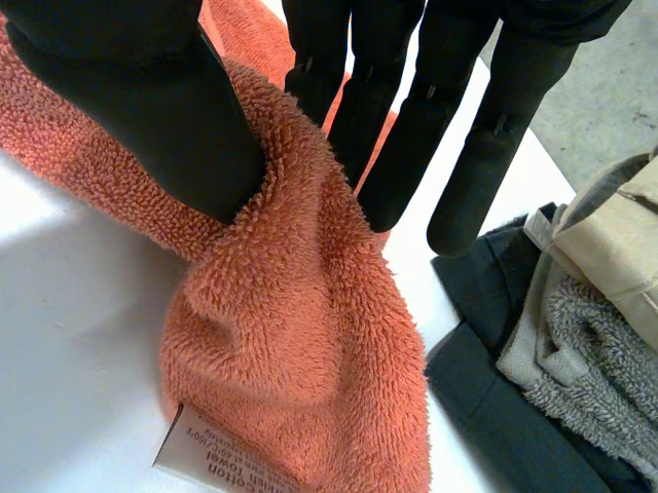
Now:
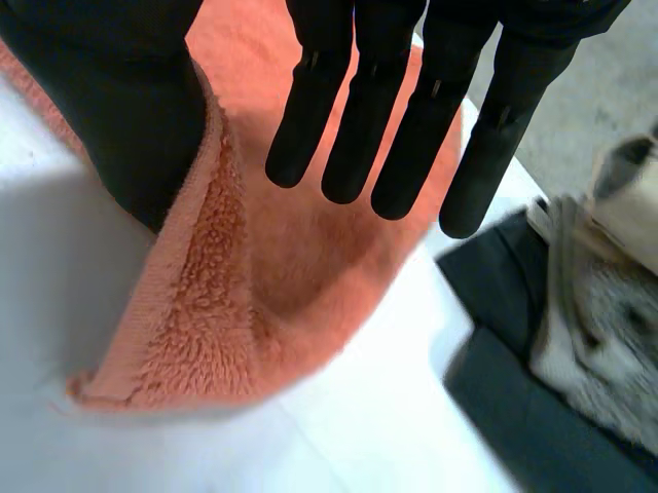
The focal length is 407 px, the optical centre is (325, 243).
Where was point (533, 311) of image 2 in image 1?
[509, 314]
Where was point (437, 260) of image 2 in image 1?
[431, 259]
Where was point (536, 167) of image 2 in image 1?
[566, 162]
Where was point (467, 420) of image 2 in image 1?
[434, 400]
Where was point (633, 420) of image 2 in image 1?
[575, 414]
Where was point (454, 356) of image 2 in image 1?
[434, 346]
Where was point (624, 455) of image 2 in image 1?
[564, 441]
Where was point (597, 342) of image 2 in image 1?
[557, 347]
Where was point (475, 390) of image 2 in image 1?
[445, 376]
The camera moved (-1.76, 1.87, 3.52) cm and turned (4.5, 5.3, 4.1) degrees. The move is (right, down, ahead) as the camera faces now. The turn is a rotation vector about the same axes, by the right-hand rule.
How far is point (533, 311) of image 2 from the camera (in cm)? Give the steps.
Match in image 1: (509, 314)
Lens distortion: small
Corrected for the turn = (509, 314) rotated by (-4.5, -5.3, -4.1) degrees = (473, 332)
Parallax in x = 473 - 533 = -60 px
Pixels from centre = 473 - 325 = 148 px
Depth = (focal length * move right - pixels from centre * move ahead) / parallax = (407 * (-1.76) - 148 * 3.52) / (-60) = (-716.32 - 520.96) / (-60) = -1237.28 / (-60) = 20.6 cm
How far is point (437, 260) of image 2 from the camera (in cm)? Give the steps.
Match in image 1: (431, 259)
Lens distortion: small
Corrected for the turn = (431, 259) rotated by (-4.5, -5.3, -4.1) degrees = (394, 284)
Parallax in x = 394 - 437 = -43 px
Pixels from centre = 394 - 325 = 69 px
Depth = (focal length * move right - pixels from centre * move ahead) / parallax = (407 * (-1.76) - 69 * 3.52) / (-43) = (-716.32 - 242.88) / (-43) = -959.2 / (-43) = 22.3 cm
